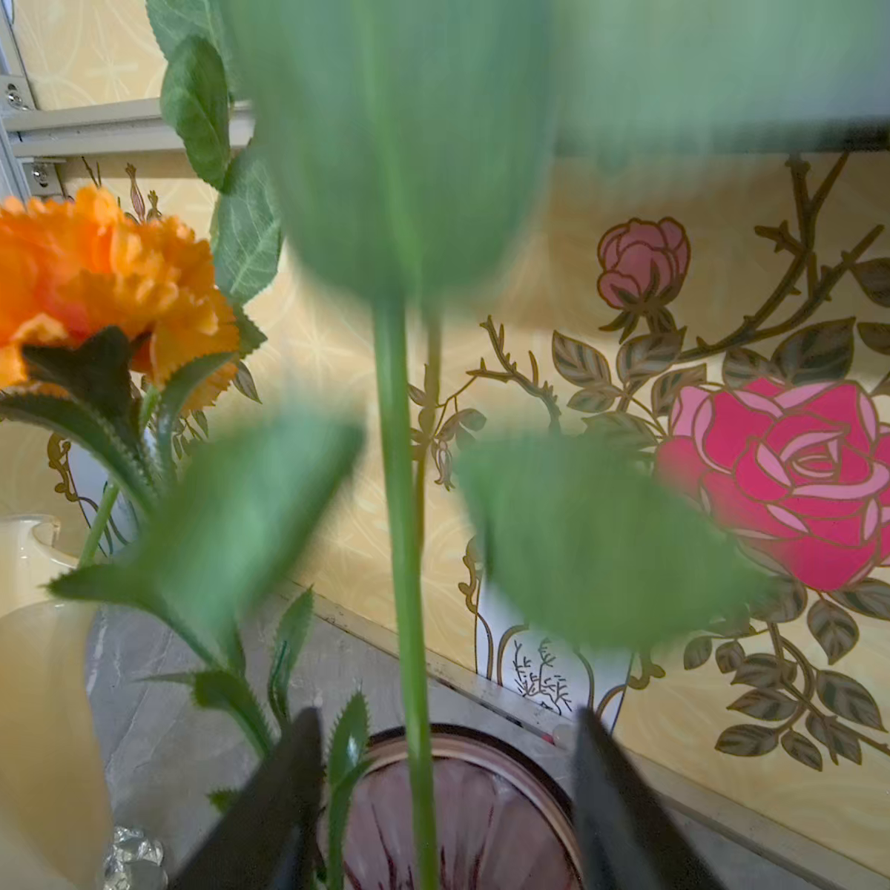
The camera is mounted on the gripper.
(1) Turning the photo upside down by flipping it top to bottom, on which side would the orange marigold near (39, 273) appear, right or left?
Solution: left
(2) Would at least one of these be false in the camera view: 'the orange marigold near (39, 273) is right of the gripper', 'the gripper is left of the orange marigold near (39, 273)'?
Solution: yes
